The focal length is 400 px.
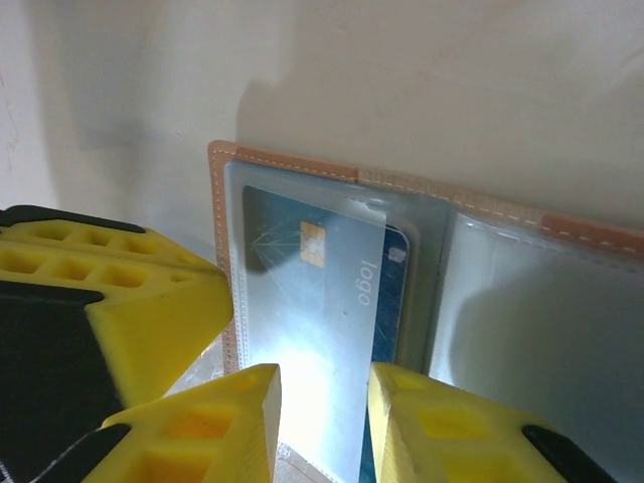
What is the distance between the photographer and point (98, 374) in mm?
94

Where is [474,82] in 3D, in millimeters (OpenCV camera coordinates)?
(29, -30, 75)

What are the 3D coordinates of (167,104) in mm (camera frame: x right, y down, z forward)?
(-58, -53, 151)

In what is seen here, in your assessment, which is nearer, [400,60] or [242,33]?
[400,60]

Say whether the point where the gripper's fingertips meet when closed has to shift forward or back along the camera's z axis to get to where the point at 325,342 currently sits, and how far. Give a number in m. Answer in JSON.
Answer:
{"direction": "forward", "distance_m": 0.020}

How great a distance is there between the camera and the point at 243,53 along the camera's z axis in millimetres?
115

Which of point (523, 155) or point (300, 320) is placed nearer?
point (523, 155)

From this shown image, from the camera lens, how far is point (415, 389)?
0.251ft

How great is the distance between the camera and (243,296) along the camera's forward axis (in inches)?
5.34

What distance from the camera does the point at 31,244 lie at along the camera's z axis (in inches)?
4.19

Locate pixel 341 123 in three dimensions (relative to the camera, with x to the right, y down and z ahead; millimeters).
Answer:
(5, -29, 98)

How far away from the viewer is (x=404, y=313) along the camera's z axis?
0.093 meters

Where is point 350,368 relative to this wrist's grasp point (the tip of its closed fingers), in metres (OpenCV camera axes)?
(0.007, 0.002, 0.015)

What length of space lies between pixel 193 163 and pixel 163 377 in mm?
80

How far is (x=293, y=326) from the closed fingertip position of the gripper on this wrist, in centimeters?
3.0

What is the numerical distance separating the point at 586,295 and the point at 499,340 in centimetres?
2.0

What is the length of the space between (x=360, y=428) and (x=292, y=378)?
0.093ft

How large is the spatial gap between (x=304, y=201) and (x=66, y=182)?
231 millimetres

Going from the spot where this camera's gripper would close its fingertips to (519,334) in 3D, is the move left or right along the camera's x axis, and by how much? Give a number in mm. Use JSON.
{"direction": "right", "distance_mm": 40}

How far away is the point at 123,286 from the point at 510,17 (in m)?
0.108

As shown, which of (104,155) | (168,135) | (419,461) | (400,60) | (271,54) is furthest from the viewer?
(104,155)

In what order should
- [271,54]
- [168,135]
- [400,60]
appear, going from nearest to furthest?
[400,60] < [271,54] < [168,135]

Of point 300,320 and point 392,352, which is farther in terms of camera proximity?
point 300,320

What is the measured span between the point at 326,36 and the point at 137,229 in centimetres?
8.6

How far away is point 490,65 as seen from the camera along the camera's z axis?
7.2cm

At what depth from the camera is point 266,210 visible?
115 mm

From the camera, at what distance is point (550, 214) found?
0.072 meters
